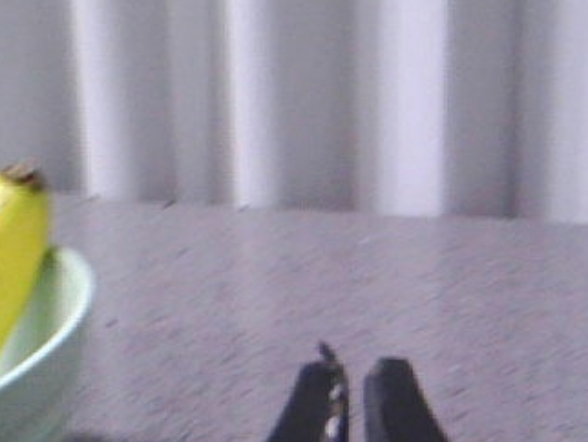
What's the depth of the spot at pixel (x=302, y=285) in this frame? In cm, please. 53.6
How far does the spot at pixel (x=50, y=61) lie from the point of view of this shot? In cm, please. 73.1
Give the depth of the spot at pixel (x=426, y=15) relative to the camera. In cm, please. 62.5
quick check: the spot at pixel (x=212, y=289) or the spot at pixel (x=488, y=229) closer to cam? spot at pixel (x=212, y=289)
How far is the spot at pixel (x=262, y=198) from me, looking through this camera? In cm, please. 70.3
